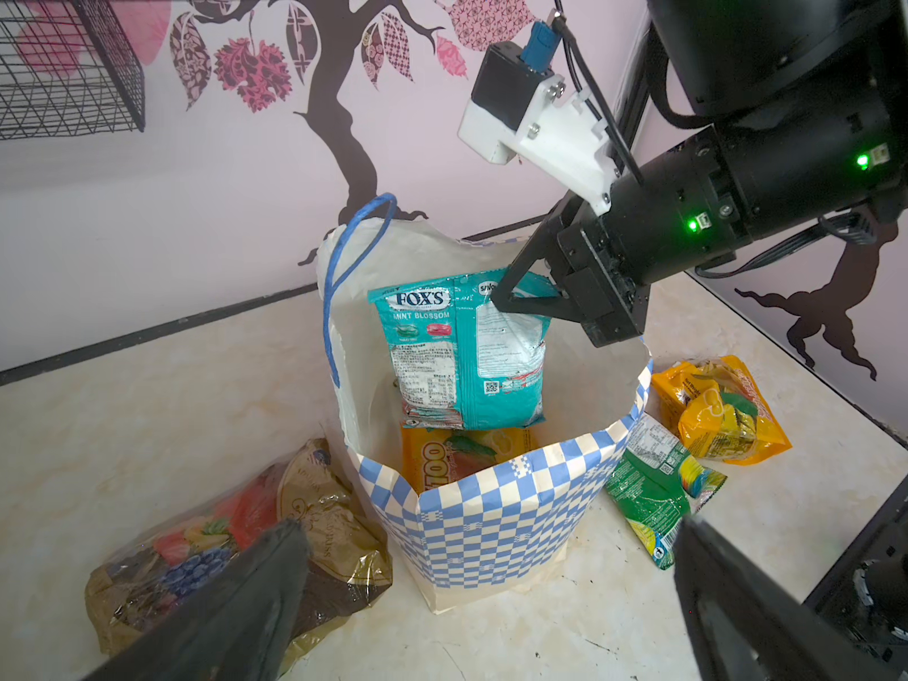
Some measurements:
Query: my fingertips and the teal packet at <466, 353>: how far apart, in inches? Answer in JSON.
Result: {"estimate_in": 8}
